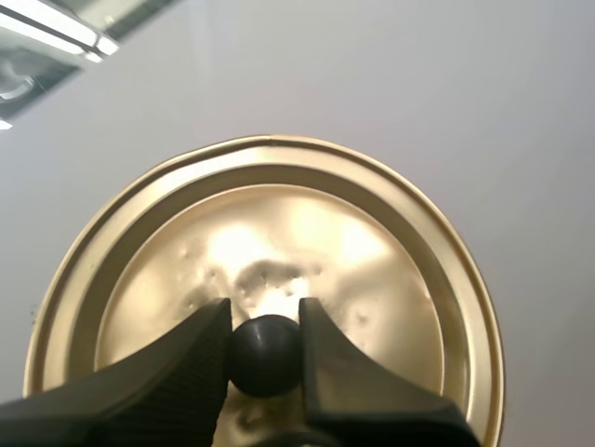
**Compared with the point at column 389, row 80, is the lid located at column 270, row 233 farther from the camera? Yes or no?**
No

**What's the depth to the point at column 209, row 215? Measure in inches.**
6.0

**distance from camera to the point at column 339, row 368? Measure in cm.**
7.3

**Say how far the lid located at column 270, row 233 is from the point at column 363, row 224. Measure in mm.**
39

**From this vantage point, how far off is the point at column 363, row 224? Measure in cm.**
15.1

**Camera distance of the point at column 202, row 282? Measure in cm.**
14.5

